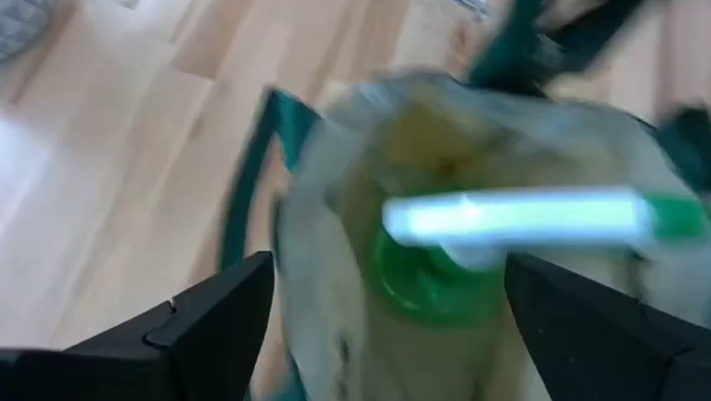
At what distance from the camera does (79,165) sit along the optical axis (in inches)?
11.57

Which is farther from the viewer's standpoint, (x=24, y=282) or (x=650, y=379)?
(x=24, y=282)

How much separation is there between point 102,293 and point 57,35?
22.5cm

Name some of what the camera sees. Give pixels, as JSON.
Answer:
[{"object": "green spray bottle", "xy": [449, 259]}]

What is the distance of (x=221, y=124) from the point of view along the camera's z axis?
0.311 meters

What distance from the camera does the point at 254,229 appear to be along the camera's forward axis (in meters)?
0.285

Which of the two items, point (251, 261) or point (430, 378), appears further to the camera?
point (430, 378)

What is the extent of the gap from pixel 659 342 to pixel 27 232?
354 millimetres

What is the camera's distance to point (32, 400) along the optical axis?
0.036 metres

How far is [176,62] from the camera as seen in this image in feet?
1.071

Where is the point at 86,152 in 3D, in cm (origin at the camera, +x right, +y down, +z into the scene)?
(-20.5, -3.7, 29.7)

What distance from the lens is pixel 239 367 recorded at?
0.083 m

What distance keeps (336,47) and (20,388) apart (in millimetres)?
338

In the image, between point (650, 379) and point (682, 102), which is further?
point (682, 102)

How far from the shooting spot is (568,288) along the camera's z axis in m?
0.080

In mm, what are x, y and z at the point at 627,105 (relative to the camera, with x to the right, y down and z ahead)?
(232, -81, 333)

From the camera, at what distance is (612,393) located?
0.068 m

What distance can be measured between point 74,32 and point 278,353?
31.5cm
